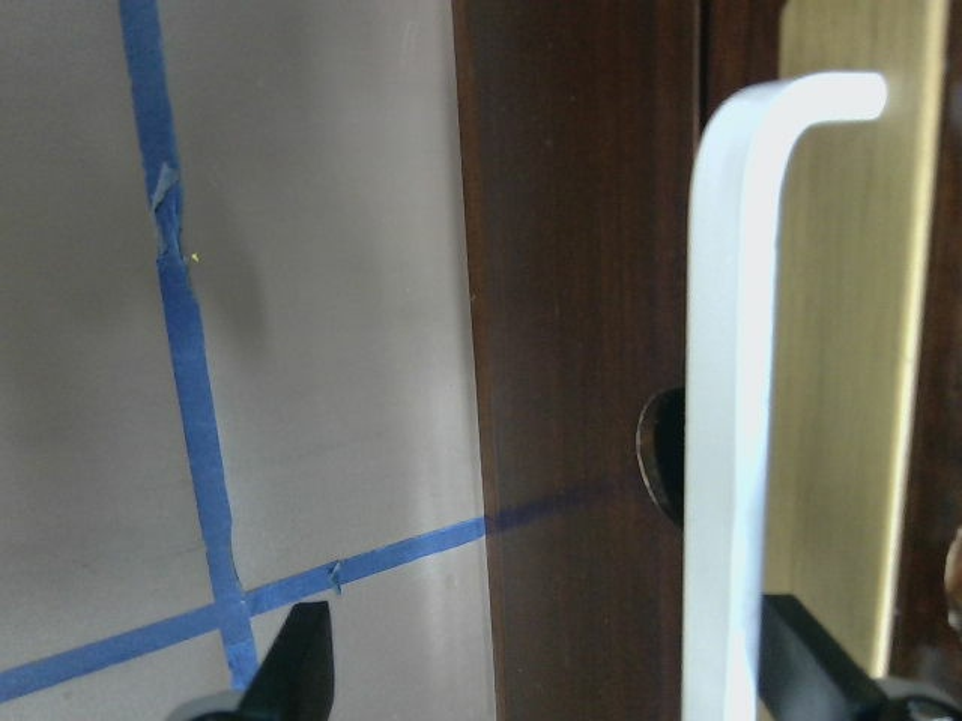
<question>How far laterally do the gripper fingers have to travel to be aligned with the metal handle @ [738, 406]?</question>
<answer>right by 30mm</answer>
